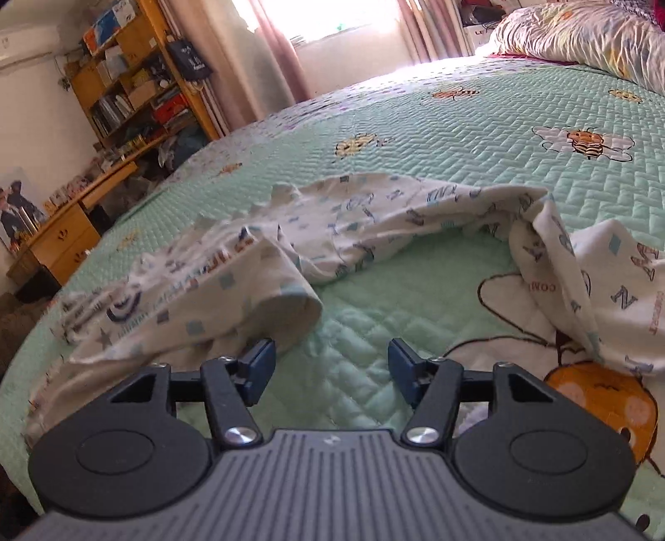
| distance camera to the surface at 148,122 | 194 cm. |
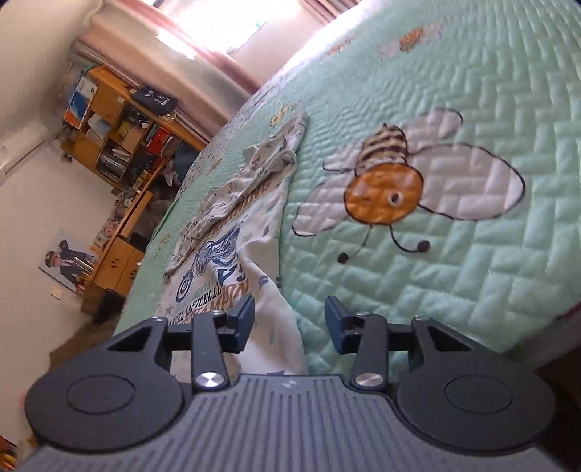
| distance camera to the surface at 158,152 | 224 cm. |
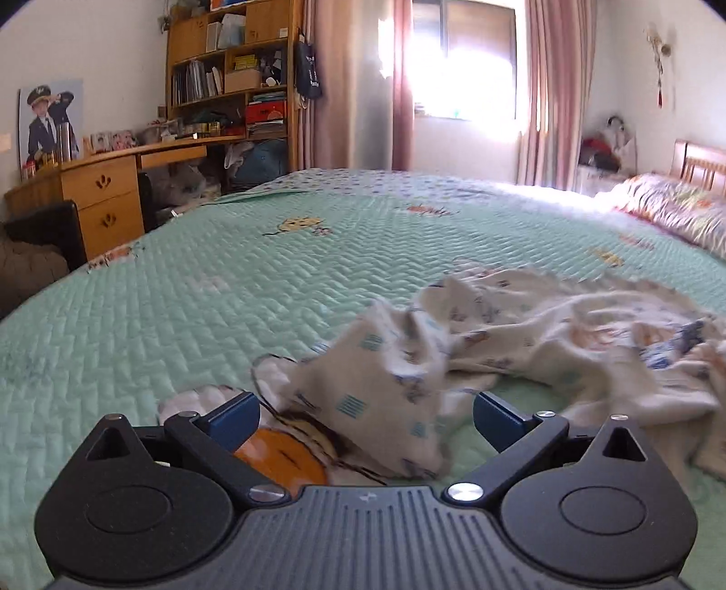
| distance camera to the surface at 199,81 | 168 cm. |
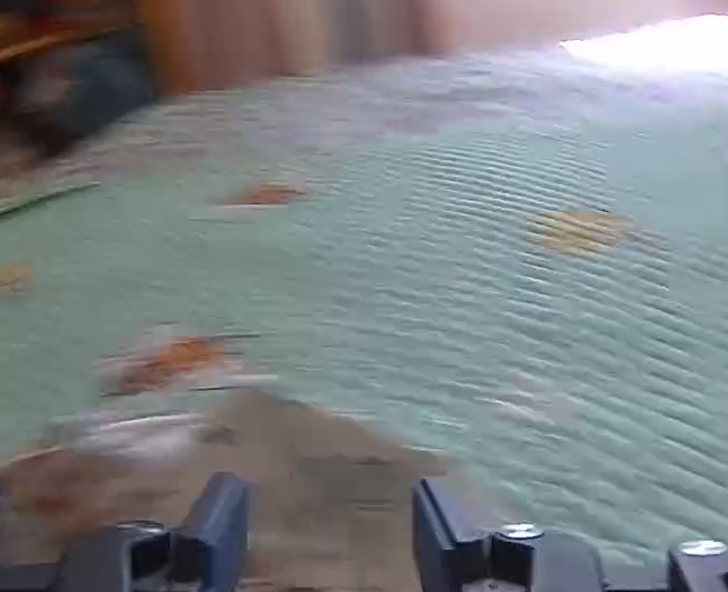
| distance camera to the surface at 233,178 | 104 cm. |
